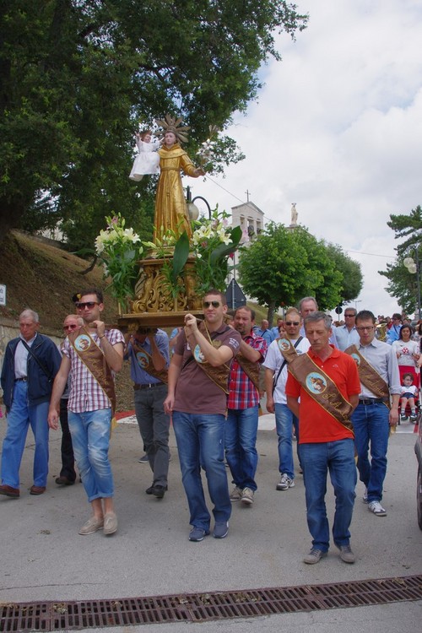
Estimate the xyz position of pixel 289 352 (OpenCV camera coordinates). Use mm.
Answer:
(836, 380, 6809)

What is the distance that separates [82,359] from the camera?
5477 millimetres

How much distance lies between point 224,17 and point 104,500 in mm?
13251

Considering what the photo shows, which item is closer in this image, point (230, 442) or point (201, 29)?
point (230, 442)

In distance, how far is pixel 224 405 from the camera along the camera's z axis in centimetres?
535

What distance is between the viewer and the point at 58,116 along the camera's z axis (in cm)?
1253

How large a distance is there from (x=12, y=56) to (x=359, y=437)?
1092 cm

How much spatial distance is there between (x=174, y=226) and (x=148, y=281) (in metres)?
0.90

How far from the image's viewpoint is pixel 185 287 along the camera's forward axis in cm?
579

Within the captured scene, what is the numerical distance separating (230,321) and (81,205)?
9264mm

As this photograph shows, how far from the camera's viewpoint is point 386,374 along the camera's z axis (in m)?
6.16

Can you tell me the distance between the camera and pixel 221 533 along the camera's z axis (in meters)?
5.28

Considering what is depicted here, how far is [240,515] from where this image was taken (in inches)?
237

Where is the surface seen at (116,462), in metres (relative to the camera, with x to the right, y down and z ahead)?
(-1.23, 1.89, 8.34)

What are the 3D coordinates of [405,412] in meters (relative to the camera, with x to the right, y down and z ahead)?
(3.69, 1.82, 12.20)

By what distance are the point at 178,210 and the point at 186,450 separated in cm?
257

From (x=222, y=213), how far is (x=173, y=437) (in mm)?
5221

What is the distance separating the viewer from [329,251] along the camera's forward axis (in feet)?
245

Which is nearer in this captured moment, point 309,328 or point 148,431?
point 309,328

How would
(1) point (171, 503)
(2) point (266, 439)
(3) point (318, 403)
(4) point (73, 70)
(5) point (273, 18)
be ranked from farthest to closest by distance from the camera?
(5) point (273, 18) → (4) point (73, 70) → (2) point (266, 439) → (1) point (171, 503) → (3) point (318, 403)

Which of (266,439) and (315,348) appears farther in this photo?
(266,439)

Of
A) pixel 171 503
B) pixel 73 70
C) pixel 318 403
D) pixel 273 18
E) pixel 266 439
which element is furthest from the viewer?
pixel 273 18

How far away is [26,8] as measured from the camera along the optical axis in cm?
1298
